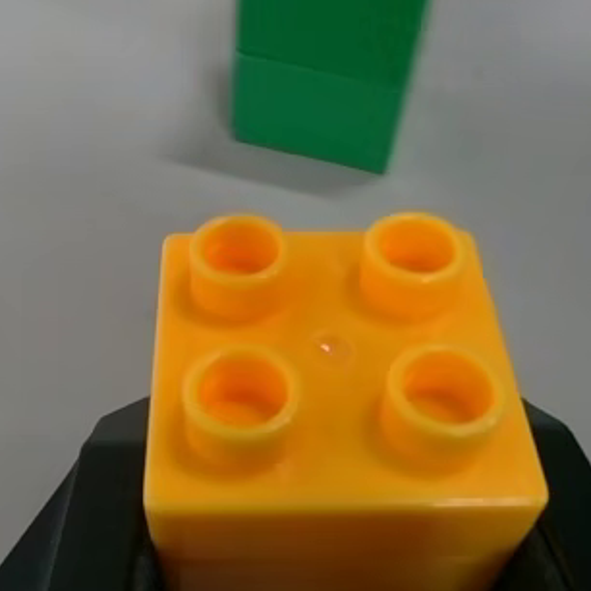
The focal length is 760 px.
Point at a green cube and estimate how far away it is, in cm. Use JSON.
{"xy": [288, 109], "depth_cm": 13.8}
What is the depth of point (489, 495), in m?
0.063
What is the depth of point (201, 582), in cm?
7.1
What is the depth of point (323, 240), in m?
0.082
